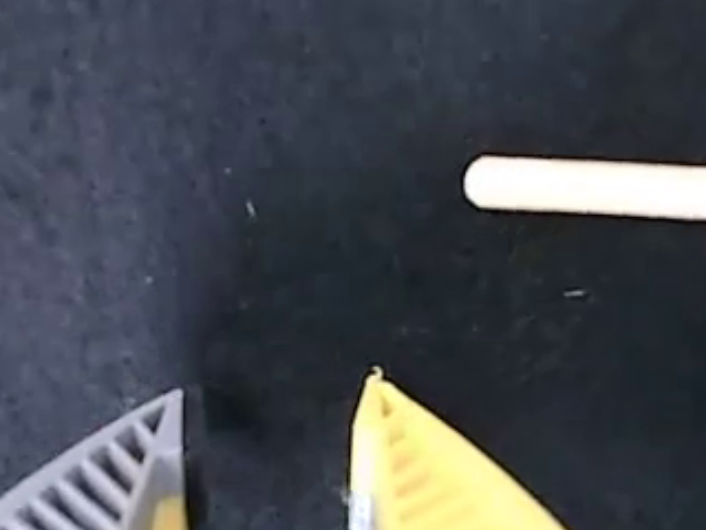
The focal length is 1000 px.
<question>So how far away from us is pixel 118,310 in this picture? (Unit: centimeters) No need to be exact. Digits only.</question>
<answer>12</answer>
<question>Now find how far pixel 270,96 is from pixel 118,310. (Unit: centimeters) No need to be exact. Digits only.</question>
<answer>3</answer>
<question>Looking at this photo, what's the depth of pixel 199,378? (Unit: centimeters) No need to be exact. Digits only.</question>
<answer>12</answer>
<question>Give an estimate of the distance between pixel 340,270 and pixel 572,111. (Unit: centimeters) No need to be exact. Digits only.</question>
<answer>3</answer>
<question>Under 30 cm from the camera, pixel 696,374?</question>
<answer>yes</answer>
<question>Distance of pixel 696,374 relative to pixel 398,347? (Unit: centimeters) No need to be exact. Digits only.</question>
<answer>3</answer>
<question>From where this photo was taken, how far away is pixel 340,270? (Unit: centimeters) No need to be exact. Digits only.</question>
<answer>12</answer>
<question>How far is pixel 270,96 from where the picture was taken? (Unit: centimeters) No need to be exact. Digits only.</question>
<answer>11</answer>
